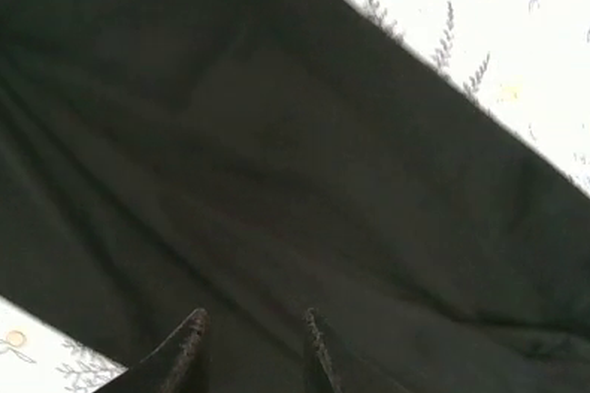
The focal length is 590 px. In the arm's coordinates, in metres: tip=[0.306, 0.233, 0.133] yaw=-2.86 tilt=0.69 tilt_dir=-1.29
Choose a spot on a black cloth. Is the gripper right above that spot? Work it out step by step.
Black cloth: at (82, 85)
Spot straight below the gripper: (259, 243)
Gap right in the image ≈ -0.074 m
Gap up in the image ≈ 0.069 m
Image right, in the arm's axes = (cos(yaw), sin(yaw)) = (cos(-2.86), sin(-2.86)) = (-0.961, -0.278)
Image up, in the arm's axes = (-sin(yaw), cos(yaw)) = (0.278, -0.961)
Move = gap right × image right + gap up × image up = -0.074 × (-0.961, -0.278) + 0.069 × (0.278, -0.961) = (0.090, -0.046) m
Goal = tip + move = (0.306, 0.233) + (0.090, -0.046) = (0.396, 0.187) m
Distance to move = √(0.090² + (-0.046)²) = 0.101 m
Lined up (within 0.02 m)? 0.101 ≥ 0.02, so no
